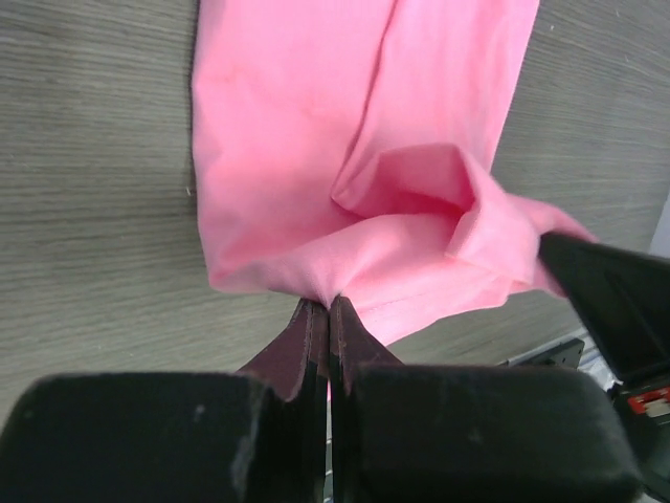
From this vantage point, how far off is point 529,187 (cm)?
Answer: 33.4cm
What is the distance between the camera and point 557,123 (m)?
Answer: 0.331m
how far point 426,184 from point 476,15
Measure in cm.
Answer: 13.1cm
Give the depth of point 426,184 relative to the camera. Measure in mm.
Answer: 186mm
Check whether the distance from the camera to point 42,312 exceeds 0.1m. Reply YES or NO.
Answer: YES
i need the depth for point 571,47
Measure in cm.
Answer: 31.0cm
